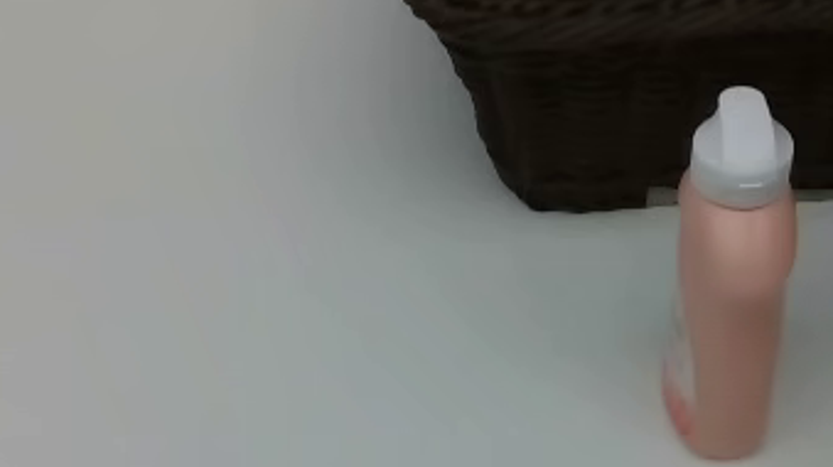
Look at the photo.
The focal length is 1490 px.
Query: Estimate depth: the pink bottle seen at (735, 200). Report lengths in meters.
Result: 0.407 m.
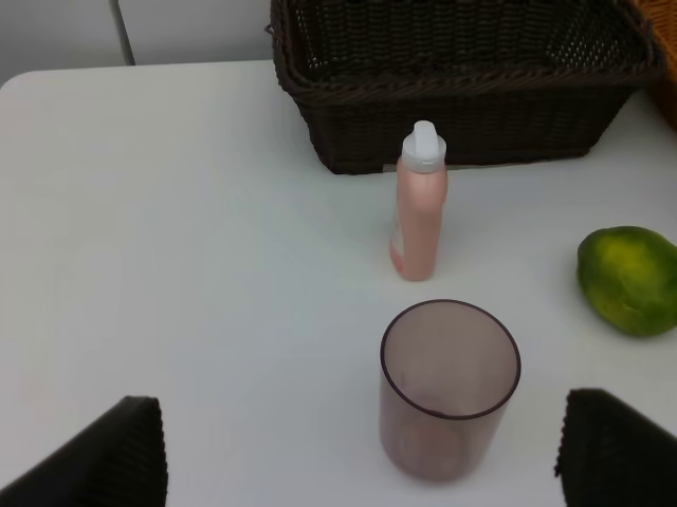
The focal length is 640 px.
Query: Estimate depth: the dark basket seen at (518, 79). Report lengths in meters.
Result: 0.465 m.
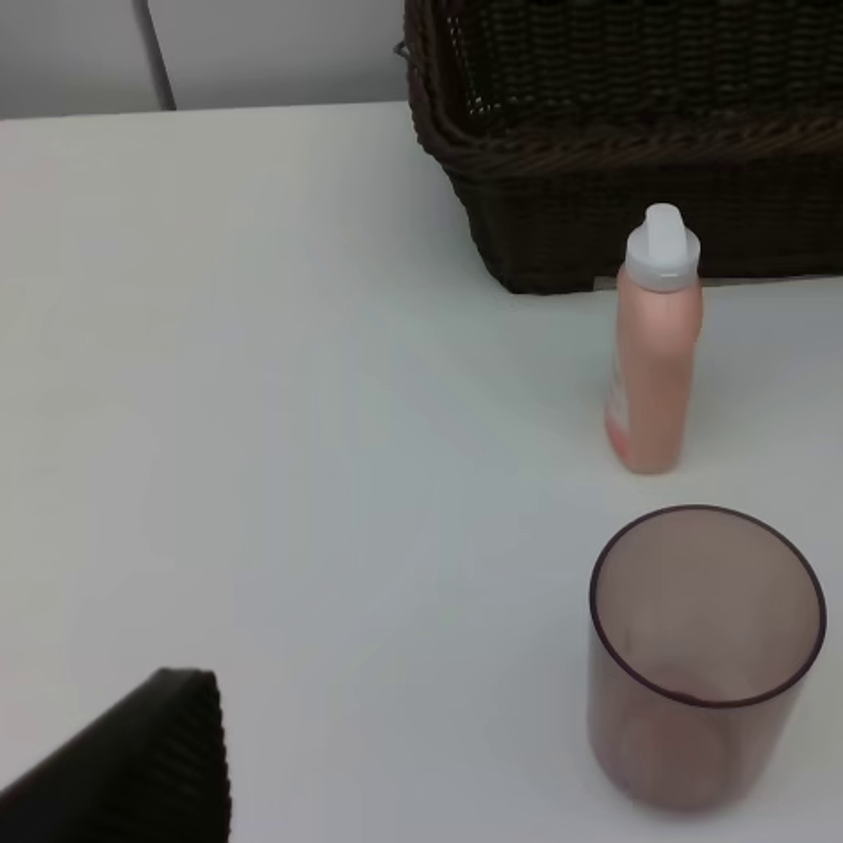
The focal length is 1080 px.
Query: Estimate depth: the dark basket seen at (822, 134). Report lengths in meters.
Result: 0.466 m.
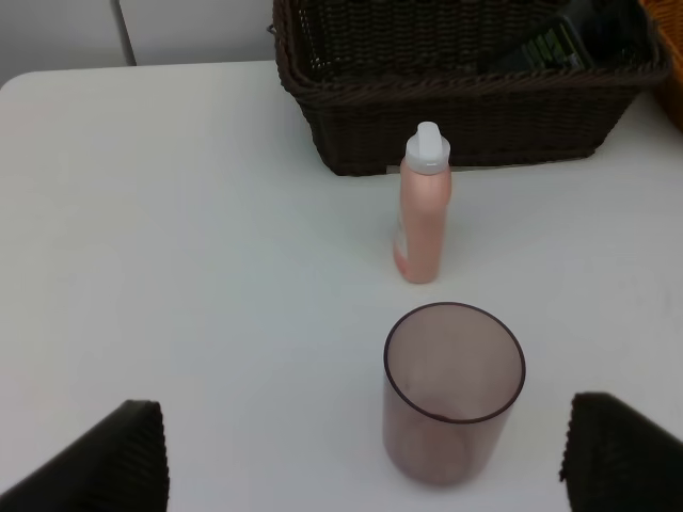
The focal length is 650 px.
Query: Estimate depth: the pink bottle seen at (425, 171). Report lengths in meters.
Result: 0.407 m.
